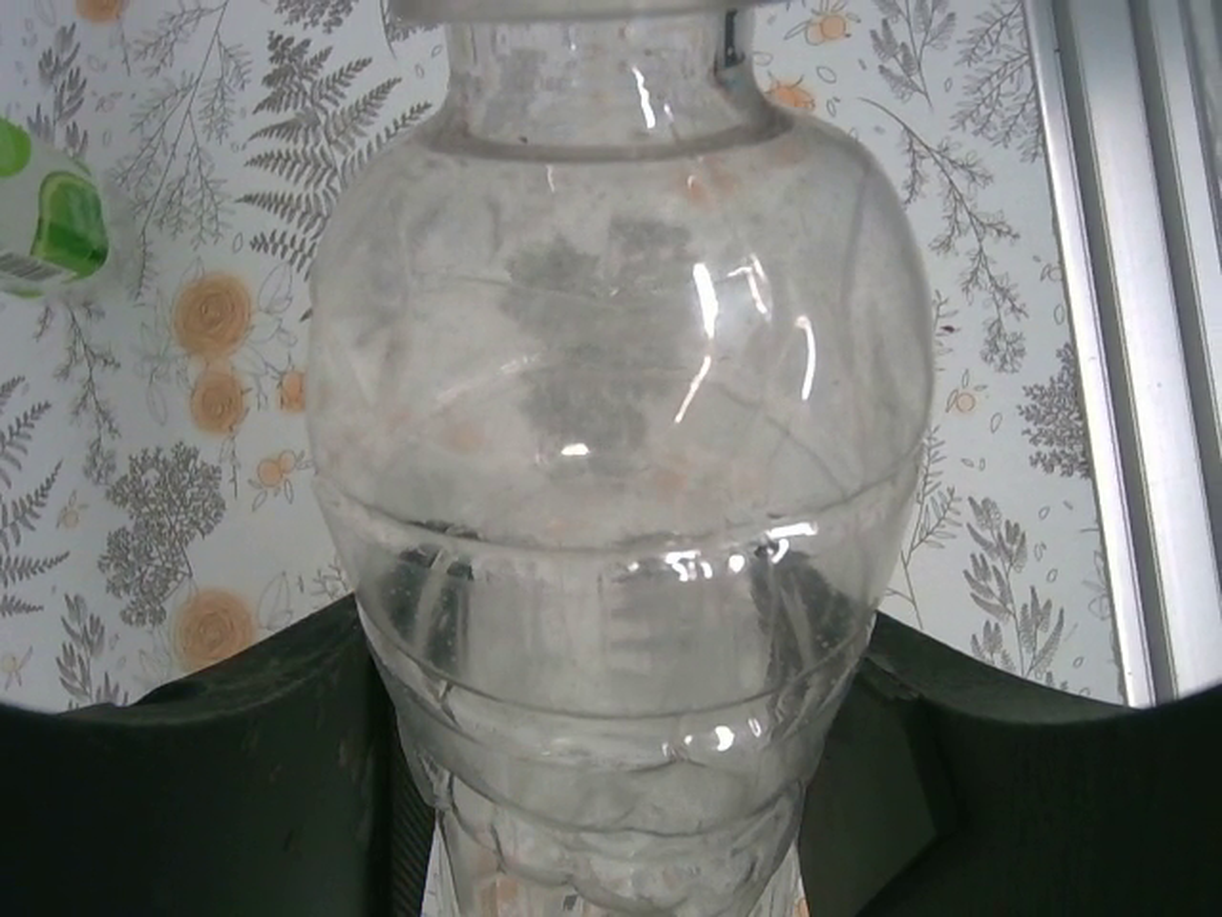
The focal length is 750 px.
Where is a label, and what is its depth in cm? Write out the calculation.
Pixel: (52, 218)
Edges: (55, 149), (55, 291)
Size in the image = 291 - 149 = 142 px
Physical size ~ 5.8 cm
Depth = focal length * physical size / size in the image = 750 * 5.8 / 142 = 30.6 cm
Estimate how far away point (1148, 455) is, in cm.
29.4
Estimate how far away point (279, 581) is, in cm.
33.4
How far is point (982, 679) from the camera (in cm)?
7.6
